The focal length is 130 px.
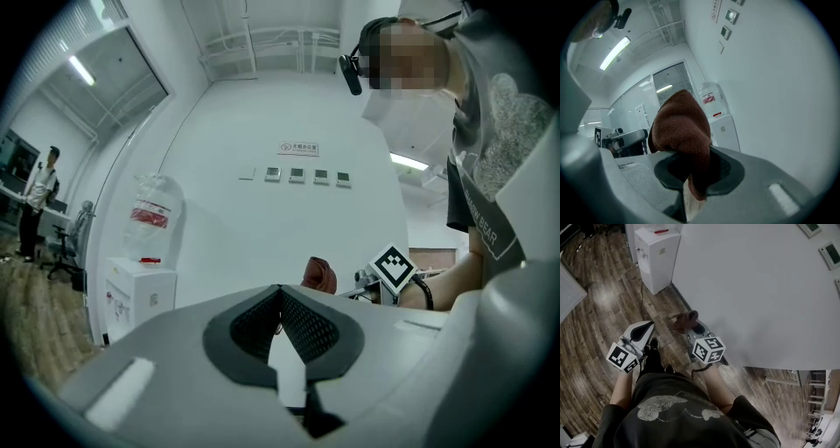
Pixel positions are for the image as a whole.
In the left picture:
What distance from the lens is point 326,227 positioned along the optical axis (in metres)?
0.61

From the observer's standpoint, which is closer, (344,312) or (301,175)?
(344,312)

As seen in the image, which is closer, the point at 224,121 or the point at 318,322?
the point at 318,322

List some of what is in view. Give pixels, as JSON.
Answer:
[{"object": "bottle", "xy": [148, 218]}]

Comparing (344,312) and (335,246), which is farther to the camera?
(335,246)

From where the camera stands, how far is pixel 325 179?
0.67 metres

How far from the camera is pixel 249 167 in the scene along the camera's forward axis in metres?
0.73

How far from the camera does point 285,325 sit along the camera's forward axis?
0.305 feet

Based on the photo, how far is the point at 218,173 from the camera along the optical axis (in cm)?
73.8

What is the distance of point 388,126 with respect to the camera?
75.6 centimetres

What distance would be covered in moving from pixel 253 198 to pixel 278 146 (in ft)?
1.24

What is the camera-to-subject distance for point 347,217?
0.61 metres

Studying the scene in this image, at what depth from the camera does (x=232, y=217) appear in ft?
2.17

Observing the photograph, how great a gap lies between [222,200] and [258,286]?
0.48 meters

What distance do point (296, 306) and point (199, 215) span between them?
2.516ft

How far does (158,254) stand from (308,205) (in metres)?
0.79

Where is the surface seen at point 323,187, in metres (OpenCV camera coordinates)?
(0.229, -0.190, 0.663)

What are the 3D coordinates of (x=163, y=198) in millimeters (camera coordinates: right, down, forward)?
(-566, -116, 513)
